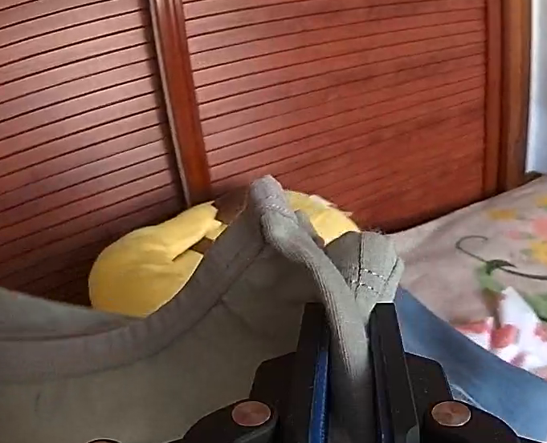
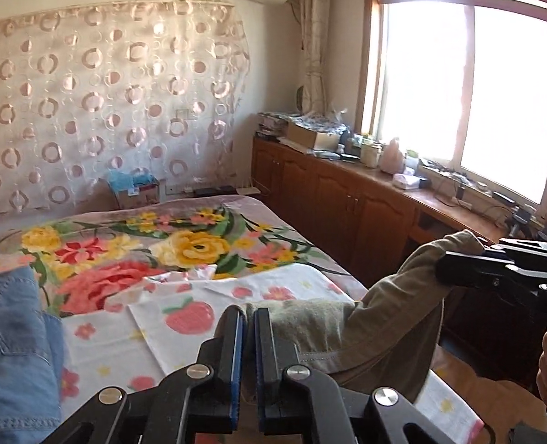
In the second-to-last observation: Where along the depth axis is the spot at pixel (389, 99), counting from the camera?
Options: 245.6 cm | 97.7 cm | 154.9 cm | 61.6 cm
97.7 cm
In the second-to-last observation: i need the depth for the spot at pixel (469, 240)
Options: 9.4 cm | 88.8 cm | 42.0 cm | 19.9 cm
88.8 cm
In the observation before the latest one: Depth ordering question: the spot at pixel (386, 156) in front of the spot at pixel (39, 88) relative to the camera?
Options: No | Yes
No
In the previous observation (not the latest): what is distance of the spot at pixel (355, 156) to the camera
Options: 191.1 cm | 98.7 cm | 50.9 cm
98.7 cm
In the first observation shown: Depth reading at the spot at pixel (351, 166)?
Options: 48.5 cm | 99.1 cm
99.1 cm
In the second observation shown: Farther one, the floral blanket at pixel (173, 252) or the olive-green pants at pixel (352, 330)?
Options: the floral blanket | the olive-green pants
the floral blanket
